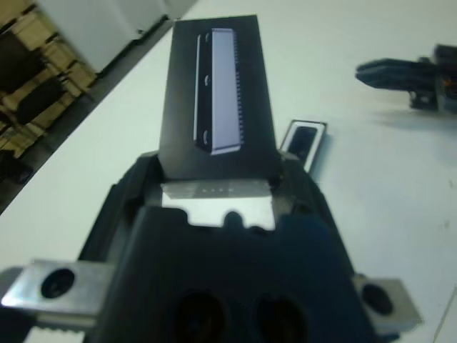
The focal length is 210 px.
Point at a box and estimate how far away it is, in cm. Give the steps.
Position in the image: (218, 141)
Endpoints: (164, 111), (269, 103)
Size in pixels = √((269 − 164)² + (111 − 103)²) = 105 px
Physical size ≈ 5.4 cm
Depth = focal length × physical size / size in pixels = 210 × 5.4 / 105 = 10.8 cm
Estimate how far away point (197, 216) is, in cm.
30.3
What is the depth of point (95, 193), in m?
0.396
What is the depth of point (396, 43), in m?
0.346
